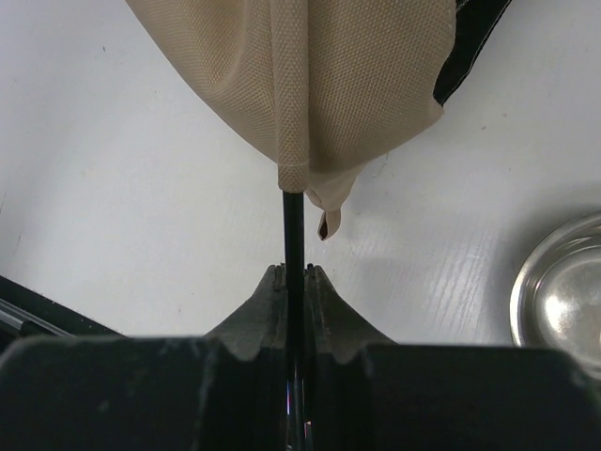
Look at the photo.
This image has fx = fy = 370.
I'm trying to figure out how much farther back point (206,324) is than the black pole @ (294,235). Any idea, in centimeters? 21.6 centimetres
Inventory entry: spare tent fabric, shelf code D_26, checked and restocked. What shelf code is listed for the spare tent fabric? Shelf code D_26
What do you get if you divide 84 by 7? Dividing 84 by 7 gives 12.
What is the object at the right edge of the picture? It is a shiny, round metal dish or bowl, only partly in view.
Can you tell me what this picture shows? A dark gripper is at a thin black rod that runs up into tan fabric, above a pale surface with a round metal object to one side.
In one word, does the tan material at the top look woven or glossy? Woven
